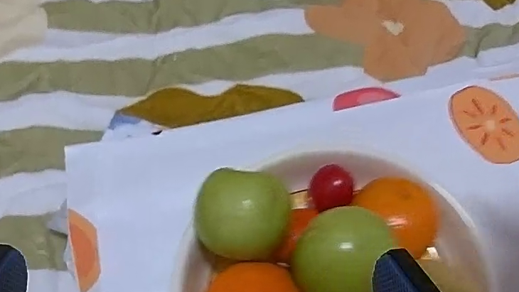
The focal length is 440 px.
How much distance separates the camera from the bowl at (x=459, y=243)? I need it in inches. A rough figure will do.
9 in
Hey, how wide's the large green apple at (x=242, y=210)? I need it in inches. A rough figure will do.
2 in
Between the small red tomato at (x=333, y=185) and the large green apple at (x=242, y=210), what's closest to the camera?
the large green apple
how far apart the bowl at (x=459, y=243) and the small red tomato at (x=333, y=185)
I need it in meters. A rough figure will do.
0.10 m
